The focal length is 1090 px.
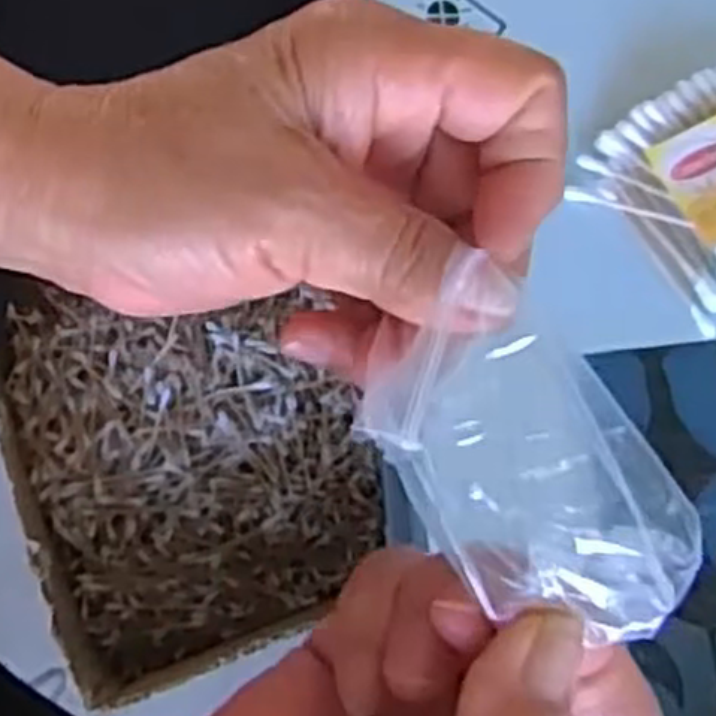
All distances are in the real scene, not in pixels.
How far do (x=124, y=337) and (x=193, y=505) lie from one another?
128mm

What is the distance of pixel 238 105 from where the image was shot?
0.218 metres

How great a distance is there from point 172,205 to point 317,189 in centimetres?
2.9

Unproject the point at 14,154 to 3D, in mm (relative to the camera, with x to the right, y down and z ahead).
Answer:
(-74, -43, 225)

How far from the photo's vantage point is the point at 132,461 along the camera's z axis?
0.767m

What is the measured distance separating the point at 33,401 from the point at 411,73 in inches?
24.02

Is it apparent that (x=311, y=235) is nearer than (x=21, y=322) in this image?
Yes

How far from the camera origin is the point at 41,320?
0.793 m

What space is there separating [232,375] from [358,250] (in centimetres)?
58.0

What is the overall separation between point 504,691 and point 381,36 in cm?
12.9

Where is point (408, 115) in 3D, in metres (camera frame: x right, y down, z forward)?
(0.011, -0.052, 0.229)

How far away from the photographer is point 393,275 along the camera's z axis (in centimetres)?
22.9

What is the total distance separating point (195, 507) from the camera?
31.14 inches

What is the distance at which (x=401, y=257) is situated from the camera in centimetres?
22.8

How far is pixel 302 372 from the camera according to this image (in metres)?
0.817

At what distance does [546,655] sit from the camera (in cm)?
22.0

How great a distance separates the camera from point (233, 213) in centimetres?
21.3

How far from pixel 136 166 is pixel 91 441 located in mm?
575

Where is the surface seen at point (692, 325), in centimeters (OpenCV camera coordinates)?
(13.0, -1.5, 44.5)
